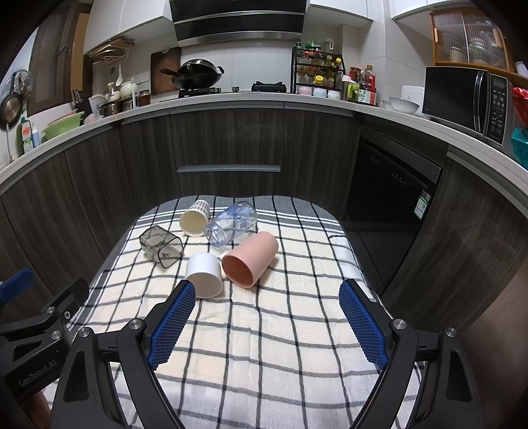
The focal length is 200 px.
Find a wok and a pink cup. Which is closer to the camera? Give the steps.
Wok: pixel (197, 73), depth: about 89.0 cm
Pink cup: pixel (259, 247), depth: about 37.8 cm
Compare the depths: 37.8 < 89.0
Answer: pink cup
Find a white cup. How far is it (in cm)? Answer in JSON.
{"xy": [204, 271], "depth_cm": 31.9}
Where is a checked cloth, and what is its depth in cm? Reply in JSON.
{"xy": [270, 355], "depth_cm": 26.7}
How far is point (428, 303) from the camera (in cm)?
43.1
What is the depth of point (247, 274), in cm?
38.3
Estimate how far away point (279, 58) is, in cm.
112.7
